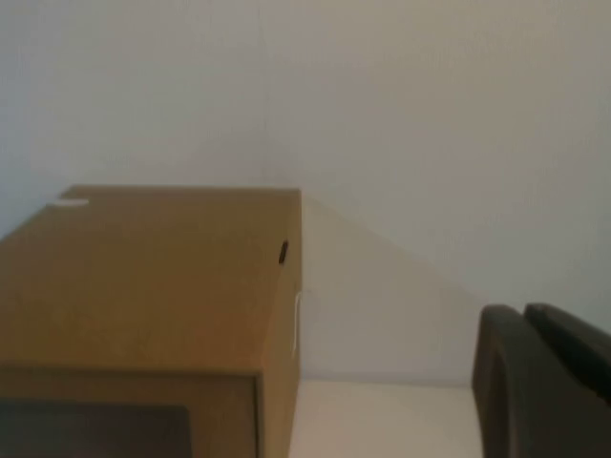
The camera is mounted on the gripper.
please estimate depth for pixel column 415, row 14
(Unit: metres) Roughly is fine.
Approximately 0.56 m
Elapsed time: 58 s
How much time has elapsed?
58 seconds
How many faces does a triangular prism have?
Five faces
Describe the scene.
A brown, box-like piece of furniture stands on the left against a plain, pale wall. There is a dark recessed area at its lower front, and a small dark mark near its right edge. A dark, blurry shape, probably part of the gripper, enters from the lower right.
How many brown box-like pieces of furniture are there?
There is one.
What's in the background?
A plain, pale wall
